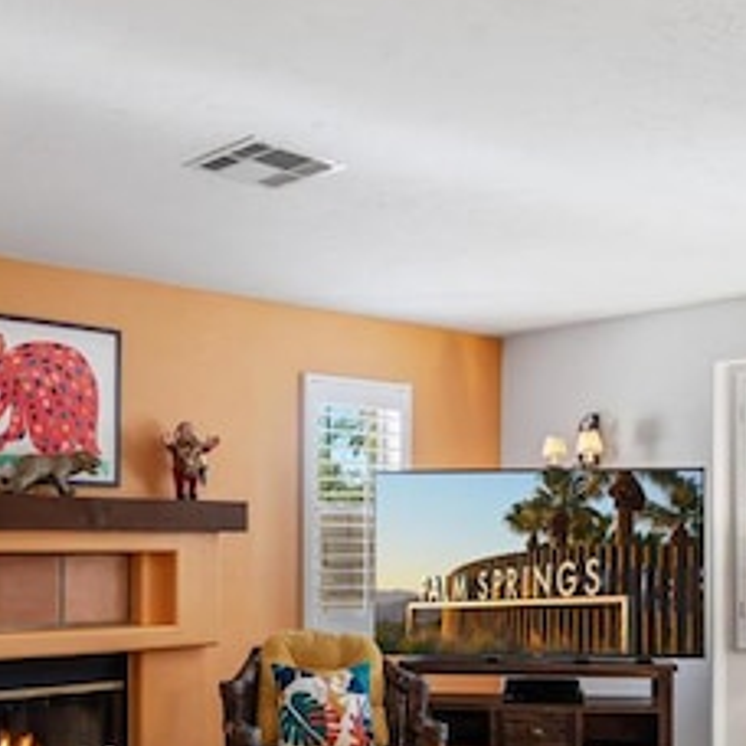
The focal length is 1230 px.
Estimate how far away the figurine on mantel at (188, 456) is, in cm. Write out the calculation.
Edges: (187, 421), (187, 501)
Actual span ≈ 34.9 cm
Span in pixels = 501 - 421 = 80 px
Depth = focal length · actual span / span in pixels = 1230 · 34.9 / 80 = 536.6 cm
